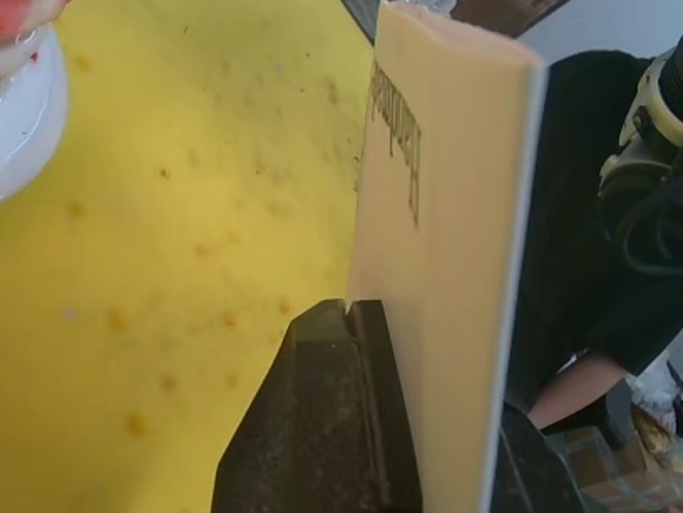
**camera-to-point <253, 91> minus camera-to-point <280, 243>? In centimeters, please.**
4.0 centimetres

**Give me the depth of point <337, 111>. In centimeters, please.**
34.0 centimetres

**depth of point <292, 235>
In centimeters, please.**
24.8 centimetres

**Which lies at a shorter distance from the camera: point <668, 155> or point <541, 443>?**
Point <541, 443>

